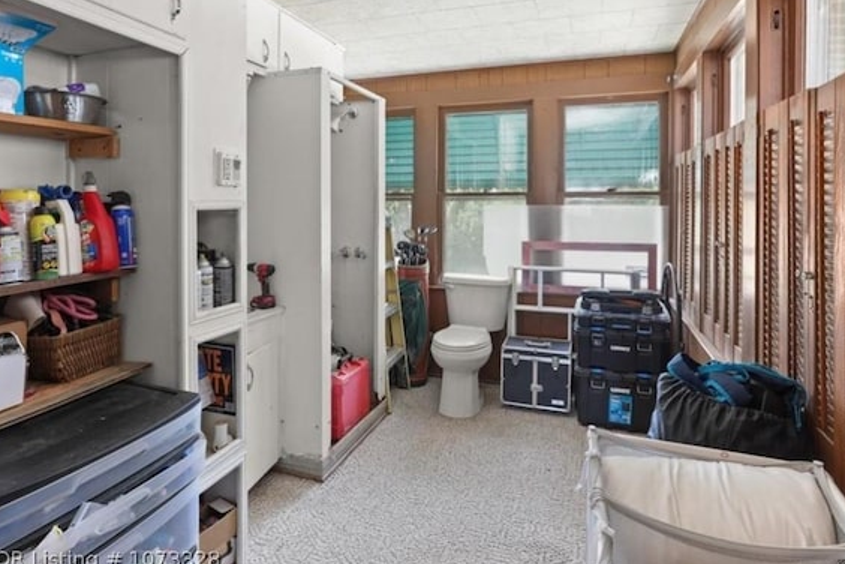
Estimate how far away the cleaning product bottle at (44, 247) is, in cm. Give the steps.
Edge pixels: (41, 205), (45, 279)
True size ≈ 19.7 cm
Size in pixels = √((45 − 41)² + (279 − 205)²) = 74 px
Focal length ≈ 510 px
Depth = focal length × true size ÷ size in pixels = 510 × 19.7 ÷ 74 = 135.8 cm
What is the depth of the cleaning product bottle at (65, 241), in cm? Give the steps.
Edge pixels: (59, 198), (74, 274)
True size ≈ 21.7 cm
Size in pixels = √((74 − 59)² + (274 − 198)²) = 77 px
Depth = focal length × true size ÷ size in pixels = 510 × 21.7 ÷ 77 = 143.7 cm
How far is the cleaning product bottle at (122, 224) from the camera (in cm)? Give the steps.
Edge pixels: (117, 190), (132, 267)
True size ≈ 24.8 cm
Size in pixels = √((132 − 117)² + (267 − 190)²) = 78 px
Depth = focal length × true size ÷ size in pixels = 510 × 24.8 ÷ 78 = 162.2 cm
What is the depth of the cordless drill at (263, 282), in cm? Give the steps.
Edge pixels: (261, 262), (262, 310)
True size ≈ 24.1 cm
Size in pixels = √((262 − 261)² + (310 − 262)²) = 48 px
Depth = focal length × true size ÷ size in pixels = 510 × 24.1 ÷ 48 = 256.1 cm
